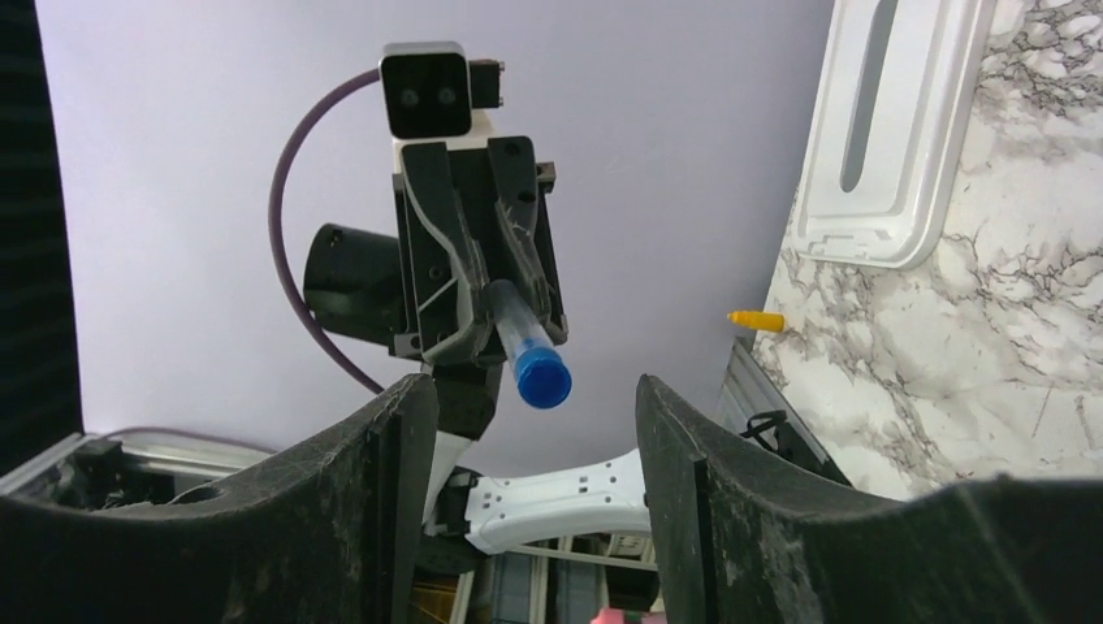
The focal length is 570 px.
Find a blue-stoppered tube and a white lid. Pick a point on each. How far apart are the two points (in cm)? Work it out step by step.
Blue-stoppered tube: at (541, 376), depth ≈ 13.3 cm
White lid: at (905, 44), depth ≈ 43.8 cm
Offset across the image ≈ 36.0 cm
Depth offset = 43.8 - 13.3 = 30.5 cm
Total distance = √(offset across the image² + depth offset²) = √(36.0² + 30.5²) = 47.2 cm
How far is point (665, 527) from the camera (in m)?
0.107
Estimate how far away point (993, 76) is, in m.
0.365
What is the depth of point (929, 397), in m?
0.384
